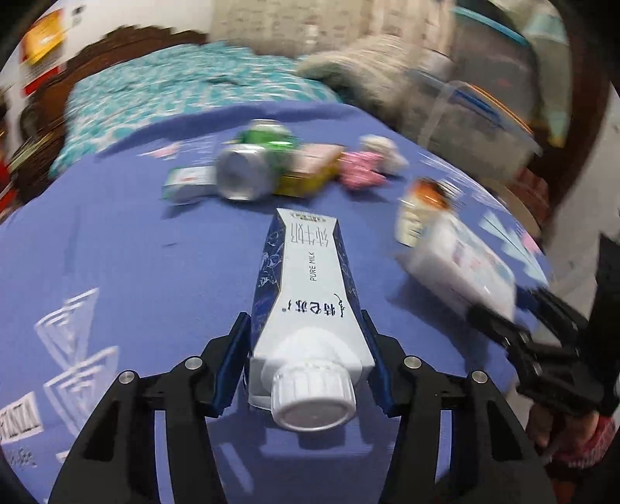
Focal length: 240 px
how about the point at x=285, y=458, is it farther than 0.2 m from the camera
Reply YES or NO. NO
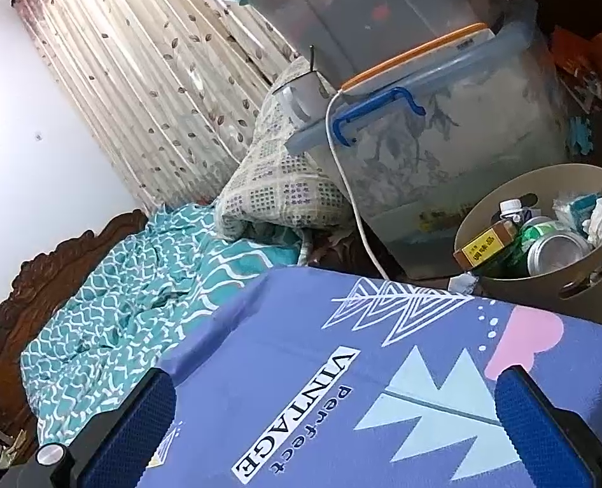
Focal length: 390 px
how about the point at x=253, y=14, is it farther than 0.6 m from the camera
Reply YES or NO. YES
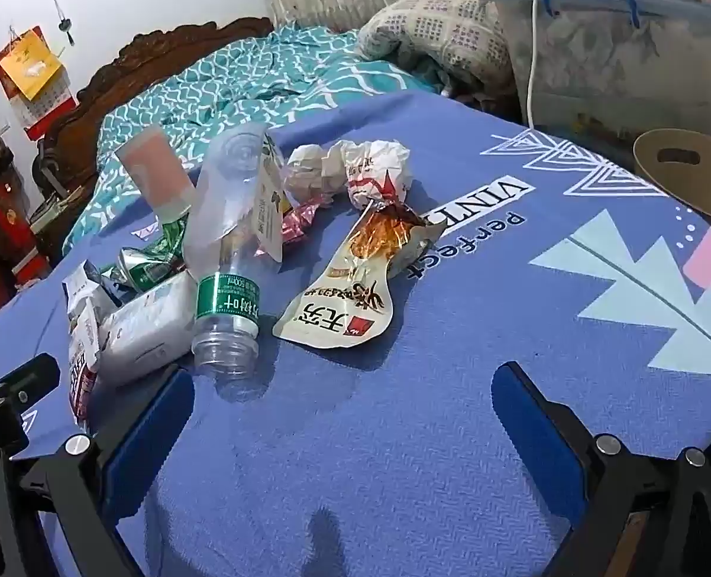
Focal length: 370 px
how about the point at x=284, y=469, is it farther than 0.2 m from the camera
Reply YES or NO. NO
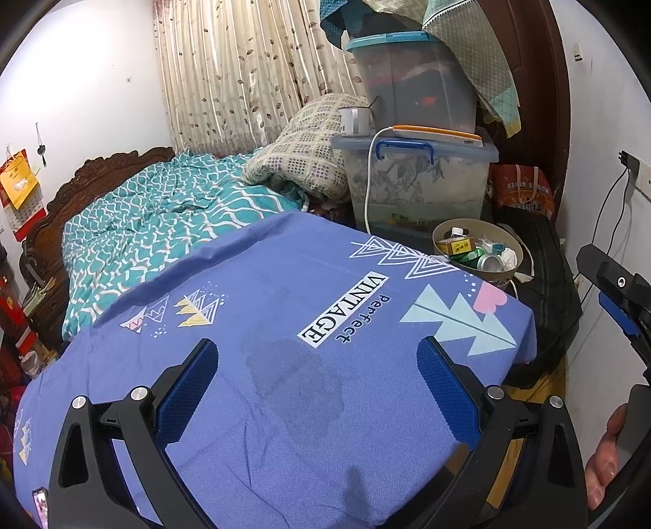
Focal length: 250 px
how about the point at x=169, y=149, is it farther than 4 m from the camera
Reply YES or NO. NO
